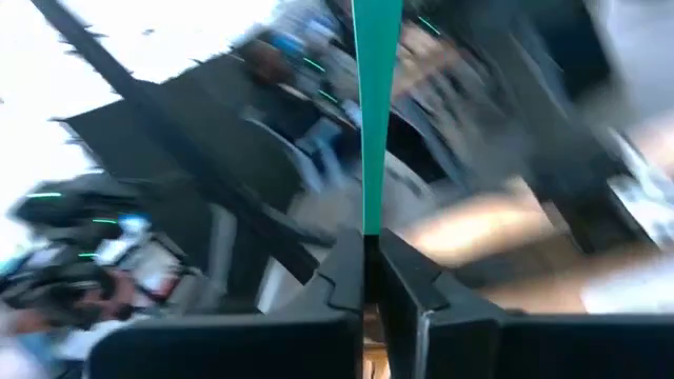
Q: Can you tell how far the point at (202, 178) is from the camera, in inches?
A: 17.9
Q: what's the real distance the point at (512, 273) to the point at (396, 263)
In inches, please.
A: 16.9
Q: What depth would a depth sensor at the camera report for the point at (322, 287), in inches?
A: 2.7
